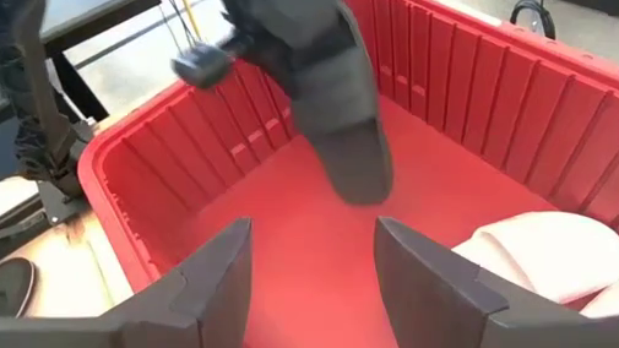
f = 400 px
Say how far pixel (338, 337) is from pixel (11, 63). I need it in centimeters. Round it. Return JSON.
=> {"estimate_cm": 48}
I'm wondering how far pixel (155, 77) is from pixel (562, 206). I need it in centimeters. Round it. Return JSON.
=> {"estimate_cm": 215}
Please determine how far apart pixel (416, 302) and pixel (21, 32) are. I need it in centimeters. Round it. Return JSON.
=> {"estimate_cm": 47}
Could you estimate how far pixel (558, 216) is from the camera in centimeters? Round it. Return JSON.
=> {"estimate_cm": 45}
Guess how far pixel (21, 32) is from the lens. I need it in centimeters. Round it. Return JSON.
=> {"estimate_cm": 38}
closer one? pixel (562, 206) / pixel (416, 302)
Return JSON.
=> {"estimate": "pixel (416, 302)"}
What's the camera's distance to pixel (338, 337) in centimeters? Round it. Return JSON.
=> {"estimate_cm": 47}
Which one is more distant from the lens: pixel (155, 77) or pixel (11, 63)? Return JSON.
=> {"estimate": "pixel (155, 77)"}
